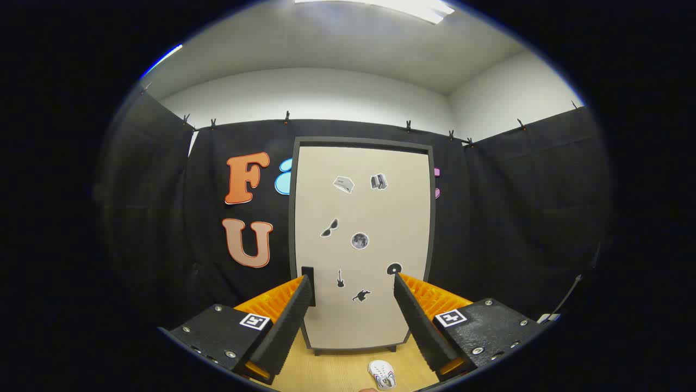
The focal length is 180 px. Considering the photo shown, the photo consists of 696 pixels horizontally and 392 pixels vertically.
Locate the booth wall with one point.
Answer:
(516, 218)

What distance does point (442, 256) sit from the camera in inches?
40.05

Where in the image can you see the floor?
(337,373)

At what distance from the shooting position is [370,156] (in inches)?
16.58

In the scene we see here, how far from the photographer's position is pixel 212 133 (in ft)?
2.67

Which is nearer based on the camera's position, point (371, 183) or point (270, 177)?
point (371, 183)

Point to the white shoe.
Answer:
(382, 374)

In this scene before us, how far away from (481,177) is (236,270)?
1.70 metres

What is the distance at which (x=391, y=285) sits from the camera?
1.322ft

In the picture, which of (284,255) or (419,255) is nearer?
(419,255)

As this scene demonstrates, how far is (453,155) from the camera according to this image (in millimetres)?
1100

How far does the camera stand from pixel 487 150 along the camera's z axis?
3.101 feet

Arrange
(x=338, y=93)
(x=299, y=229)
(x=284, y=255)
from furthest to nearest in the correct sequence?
(x=338, y=93) > (x=284, y=255) > (x=299, y=229)

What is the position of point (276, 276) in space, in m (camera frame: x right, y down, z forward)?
(-0.396, 0.441, 0.789)

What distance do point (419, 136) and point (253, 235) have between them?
120.4cm

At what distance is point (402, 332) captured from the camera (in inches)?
15.77

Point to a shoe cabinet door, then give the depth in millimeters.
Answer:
(361,218), 407 millimeters

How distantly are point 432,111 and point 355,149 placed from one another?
1.77 metres

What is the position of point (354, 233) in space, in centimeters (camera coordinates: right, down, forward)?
(0.3, 7.9, 40.3)

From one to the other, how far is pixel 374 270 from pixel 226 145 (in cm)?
108.6

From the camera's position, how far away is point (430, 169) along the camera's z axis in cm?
43.3
